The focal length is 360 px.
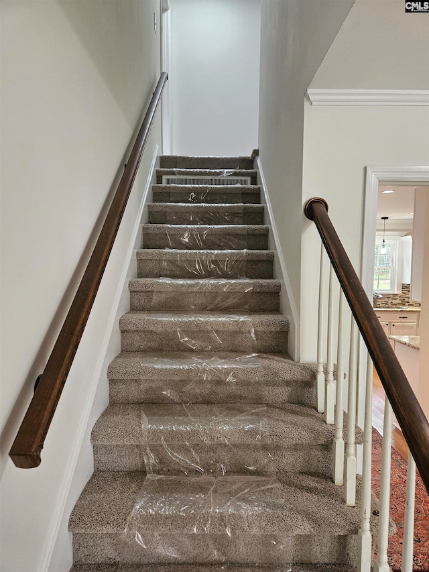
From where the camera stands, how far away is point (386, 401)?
1.03 meters

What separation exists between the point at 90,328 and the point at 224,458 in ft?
2.52

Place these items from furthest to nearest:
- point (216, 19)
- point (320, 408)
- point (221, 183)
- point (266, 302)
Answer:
1. point (216, 19)
2. point (221, 183)
3. point (266, 302)
4. point (320, 408)

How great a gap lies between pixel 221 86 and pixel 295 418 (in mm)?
4424

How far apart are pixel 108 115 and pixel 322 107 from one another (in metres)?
1.02

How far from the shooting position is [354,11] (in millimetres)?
1160

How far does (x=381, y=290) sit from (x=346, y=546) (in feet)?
23.6

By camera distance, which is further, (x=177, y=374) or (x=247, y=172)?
(x=247, y=172)

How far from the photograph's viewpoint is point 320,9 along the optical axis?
1429 millimetres

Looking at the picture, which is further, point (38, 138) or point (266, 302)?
point (266, 302)

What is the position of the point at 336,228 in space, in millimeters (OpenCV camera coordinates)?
(593, -280, 1768)

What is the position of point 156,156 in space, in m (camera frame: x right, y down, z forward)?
(-0.53, -1.18, 3.33)

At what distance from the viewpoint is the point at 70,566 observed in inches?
48.5

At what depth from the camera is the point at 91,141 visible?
4.96 ft

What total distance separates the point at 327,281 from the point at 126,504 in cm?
123

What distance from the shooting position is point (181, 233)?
2580mm

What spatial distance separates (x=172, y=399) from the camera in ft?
5.64

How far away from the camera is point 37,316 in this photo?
106 centimetres

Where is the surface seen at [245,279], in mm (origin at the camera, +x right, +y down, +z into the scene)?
(201, -43, 2350)

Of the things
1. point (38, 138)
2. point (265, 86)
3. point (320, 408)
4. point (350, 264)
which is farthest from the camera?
point (265, 86)

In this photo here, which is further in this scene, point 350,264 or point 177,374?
point 177,374

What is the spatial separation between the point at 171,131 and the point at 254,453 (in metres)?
4.22

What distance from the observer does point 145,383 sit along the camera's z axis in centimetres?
172
